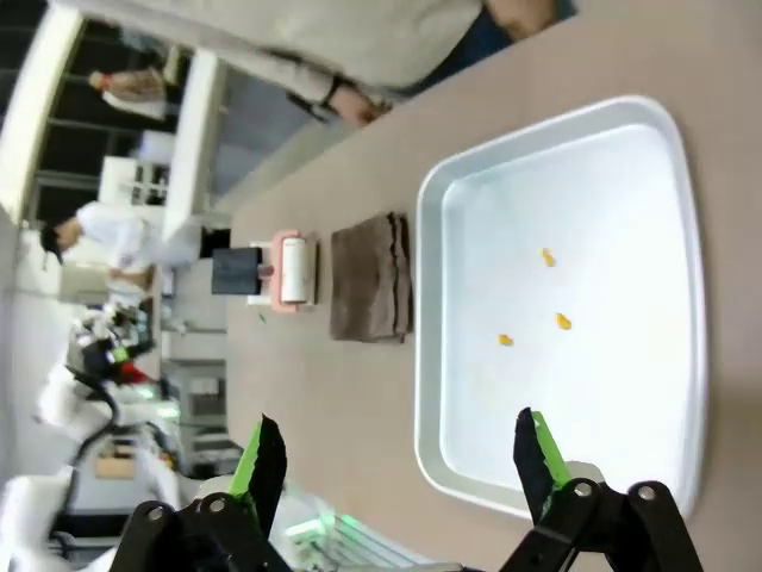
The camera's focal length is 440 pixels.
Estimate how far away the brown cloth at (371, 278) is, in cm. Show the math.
Real span ≈ 16.4 cm
Opposite edges: (370, 341), (372, 218)
Span in pixels = √((372 - 370)² + (341 - 218)²) = 123 px
Depth = focal length · real span / span in pixels = 440 · 16.4 / 123 = 58.7 cm
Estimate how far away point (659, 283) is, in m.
0.293
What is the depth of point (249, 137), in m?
3.107
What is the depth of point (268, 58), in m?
0.616
